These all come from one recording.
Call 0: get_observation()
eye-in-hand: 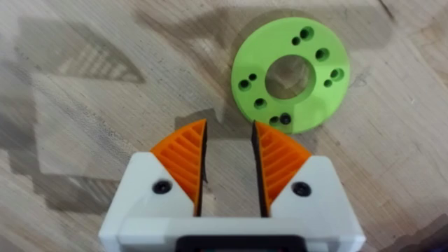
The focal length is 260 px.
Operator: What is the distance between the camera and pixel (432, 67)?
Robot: Roughly 20 cm
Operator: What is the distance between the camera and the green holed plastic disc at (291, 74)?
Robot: Roughly 21 cm
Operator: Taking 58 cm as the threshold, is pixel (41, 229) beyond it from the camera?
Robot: Nope
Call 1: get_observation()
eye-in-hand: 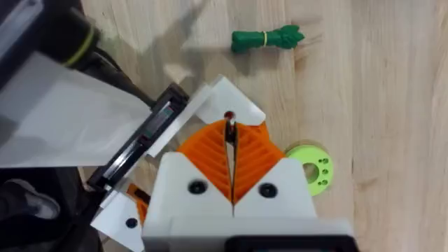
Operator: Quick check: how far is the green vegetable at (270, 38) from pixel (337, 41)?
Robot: Roughly 11 cm
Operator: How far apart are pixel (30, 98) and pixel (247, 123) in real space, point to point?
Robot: Roughly 15 cm
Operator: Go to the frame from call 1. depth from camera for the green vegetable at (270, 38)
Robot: Roughly 36 cm
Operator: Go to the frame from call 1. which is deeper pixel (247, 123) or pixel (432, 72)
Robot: Pixel (432, 72)
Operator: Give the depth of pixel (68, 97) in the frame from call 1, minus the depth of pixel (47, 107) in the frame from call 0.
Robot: -10 cm
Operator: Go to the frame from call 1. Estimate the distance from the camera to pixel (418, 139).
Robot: Roughly 44 cm
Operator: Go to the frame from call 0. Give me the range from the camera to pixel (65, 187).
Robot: Roughly 25 cm
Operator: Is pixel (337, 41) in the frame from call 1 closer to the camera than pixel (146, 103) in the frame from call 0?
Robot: Nope
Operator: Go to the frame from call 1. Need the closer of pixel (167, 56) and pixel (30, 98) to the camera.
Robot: Pixel (30, 98)
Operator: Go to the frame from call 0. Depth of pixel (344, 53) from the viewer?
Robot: Roughly 18 cm
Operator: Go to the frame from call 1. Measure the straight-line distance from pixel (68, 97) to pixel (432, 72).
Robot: Roughly 50 cm
